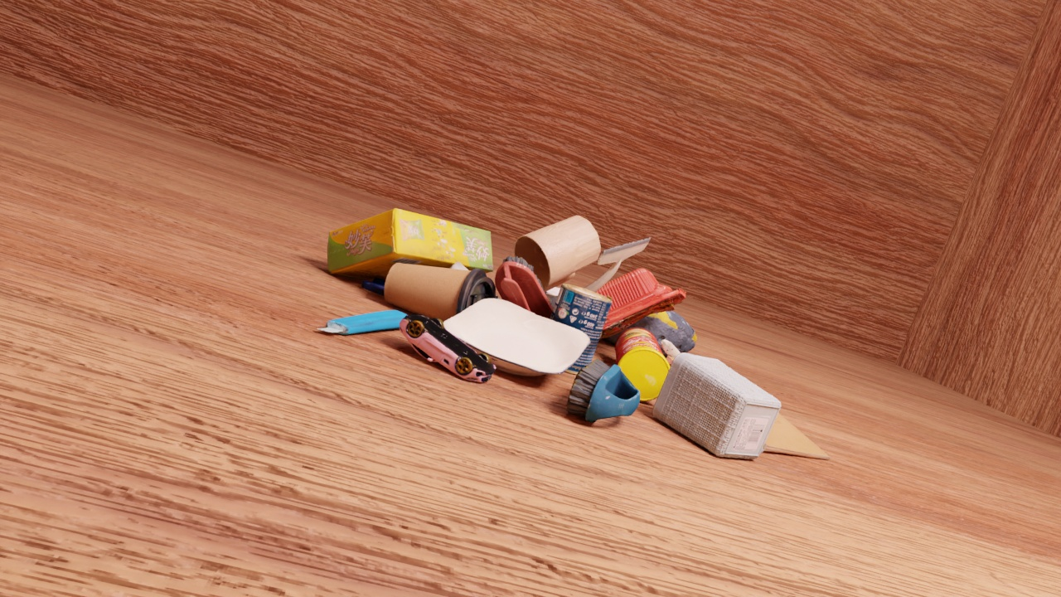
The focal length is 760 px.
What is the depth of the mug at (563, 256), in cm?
114.8
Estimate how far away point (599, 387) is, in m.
0.830
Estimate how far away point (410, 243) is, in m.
1.146
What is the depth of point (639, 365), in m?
1.056
